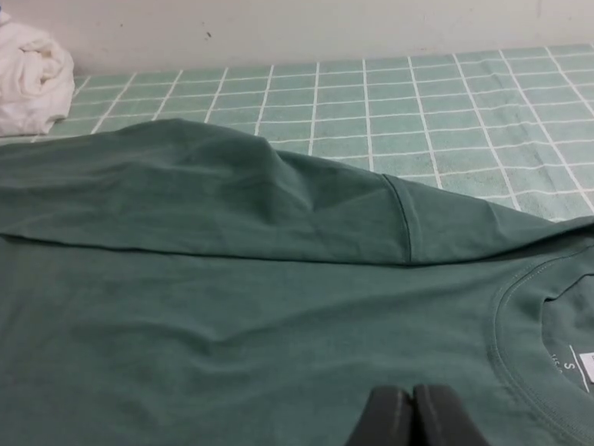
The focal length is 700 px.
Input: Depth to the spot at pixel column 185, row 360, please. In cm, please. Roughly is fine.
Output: 36cm, roughly.
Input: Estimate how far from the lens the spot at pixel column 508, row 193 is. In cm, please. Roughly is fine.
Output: 46cm.
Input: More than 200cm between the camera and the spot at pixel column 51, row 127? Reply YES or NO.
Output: NO.
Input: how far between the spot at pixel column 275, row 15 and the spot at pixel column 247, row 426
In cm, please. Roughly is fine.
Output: My estimate is 50cm.
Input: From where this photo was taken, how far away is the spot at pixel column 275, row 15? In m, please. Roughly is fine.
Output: Its depth is about 0.72m.
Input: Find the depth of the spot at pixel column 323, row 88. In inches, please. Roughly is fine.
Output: Depth: 26in.
